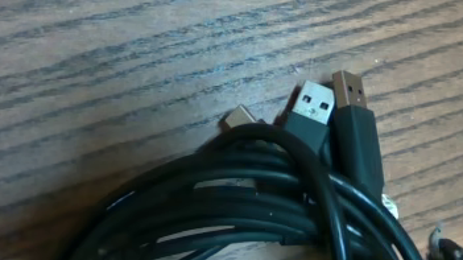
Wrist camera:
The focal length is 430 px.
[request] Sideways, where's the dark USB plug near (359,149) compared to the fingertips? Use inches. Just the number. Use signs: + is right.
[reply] 0.9
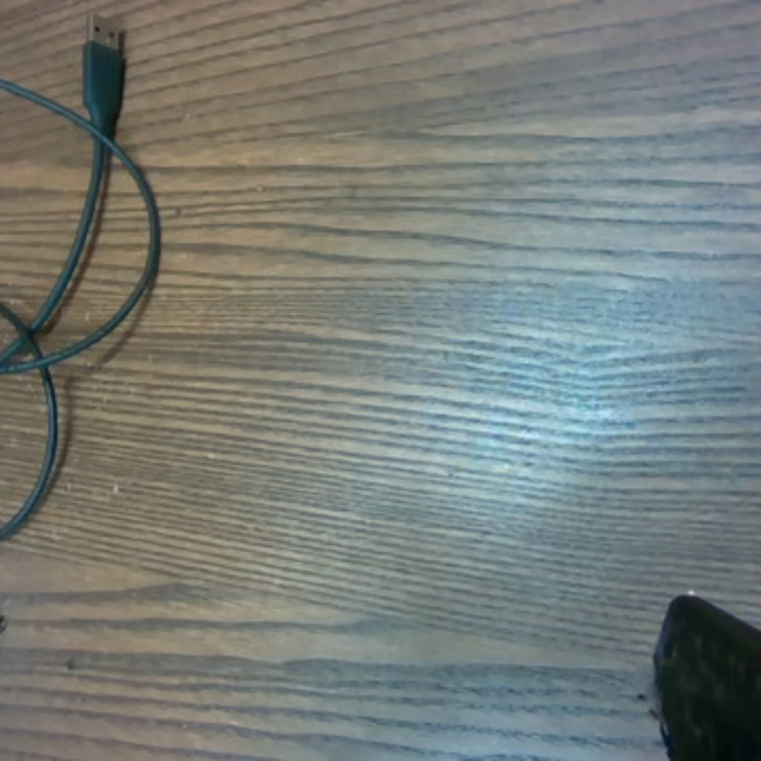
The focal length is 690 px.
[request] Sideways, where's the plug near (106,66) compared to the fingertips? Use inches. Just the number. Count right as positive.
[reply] -3.6
